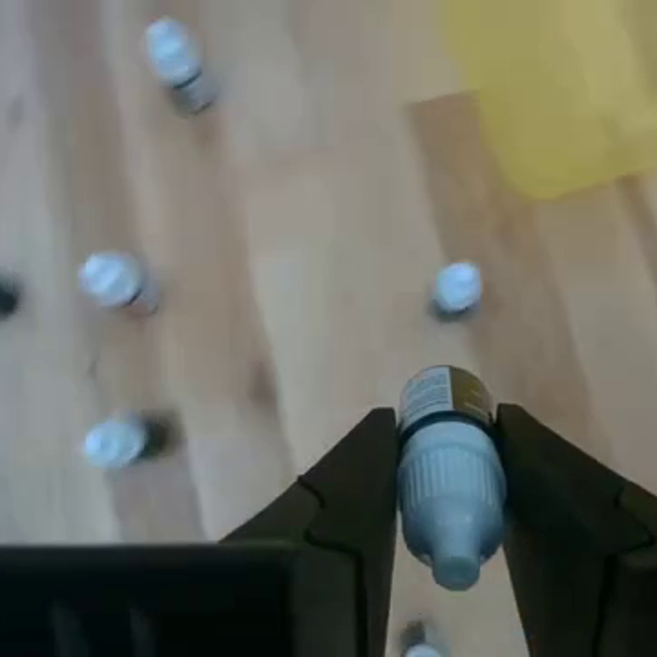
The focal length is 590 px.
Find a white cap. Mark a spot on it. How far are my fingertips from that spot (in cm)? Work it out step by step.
Where the fingertips would meet: at (452, 438), depth ≈ 11.0 cm
White cap: at (170, 48), depth ≈ 24.1 cm
Ahead = object depth - fingertip depth = 24.1 - 11.0 = 13.1 cm
Right of the fingertips ≈ -10.3 cm
Down from the fingertips ≈ -13.7 cm
Straight-line distance = √(ahead² + right² + down²) = √(13.1² + (-10.3)² + (-13.7)²) = 21.6 cm
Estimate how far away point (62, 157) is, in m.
0.274
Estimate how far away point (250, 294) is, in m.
0.265
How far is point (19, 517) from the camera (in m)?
0.244
